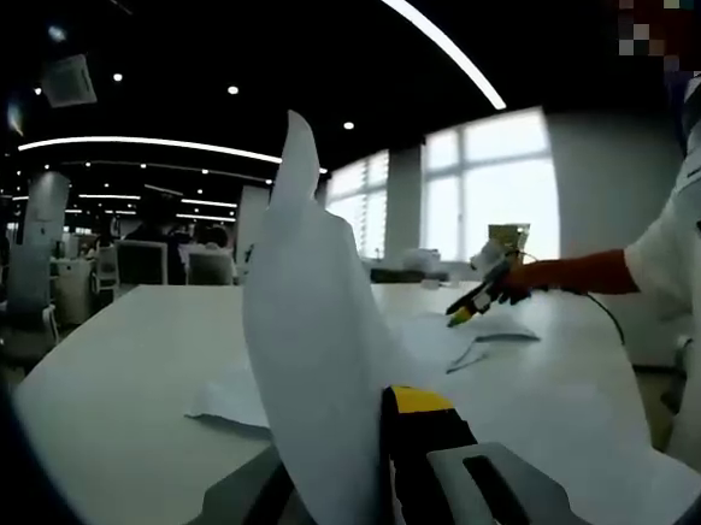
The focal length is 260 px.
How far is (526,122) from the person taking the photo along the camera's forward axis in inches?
78.08

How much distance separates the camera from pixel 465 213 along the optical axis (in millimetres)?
2674

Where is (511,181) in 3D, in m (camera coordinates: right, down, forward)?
(1.684, -0.886, 2.209)

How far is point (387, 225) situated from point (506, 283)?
10.661 feet

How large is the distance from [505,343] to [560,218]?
2.323 meters

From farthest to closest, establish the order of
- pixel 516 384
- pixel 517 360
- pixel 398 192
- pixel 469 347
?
pixel 398 192 > pixel 469 347 > pixel 517 360 > pixel 516 384

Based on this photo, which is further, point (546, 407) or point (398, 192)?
point (398, 192)

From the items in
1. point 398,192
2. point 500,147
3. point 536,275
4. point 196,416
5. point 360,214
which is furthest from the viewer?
point 360,214

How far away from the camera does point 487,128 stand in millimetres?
2401

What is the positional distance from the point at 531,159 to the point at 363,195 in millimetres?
2745

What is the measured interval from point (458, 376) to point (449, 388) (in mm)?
32

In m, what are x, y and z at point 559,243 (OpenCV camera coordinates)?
(1.954, -0.190, 1.794)

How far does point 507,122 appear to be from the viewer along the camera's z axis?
2177mm

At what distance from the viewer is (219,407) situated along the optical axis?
157 mm

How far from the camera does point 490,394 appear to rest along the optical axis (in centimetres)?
18.9

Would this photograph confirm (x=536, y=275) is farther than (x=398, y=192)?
No

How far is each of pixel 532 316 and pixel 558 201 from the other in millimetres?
2101

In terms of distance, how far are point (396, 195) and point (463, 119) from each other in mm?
1447

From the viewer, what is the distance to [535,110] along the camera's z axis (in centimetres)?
187.5

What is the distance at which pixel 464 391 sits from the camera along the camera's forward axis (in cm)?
20.2

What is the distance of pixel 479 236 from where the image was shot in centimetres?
252.6

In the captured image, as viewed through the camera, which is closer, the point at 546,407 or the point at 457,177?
the point at 546,407

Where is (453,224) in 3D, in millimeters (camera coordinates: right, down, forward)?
(1207, -455, 2802)
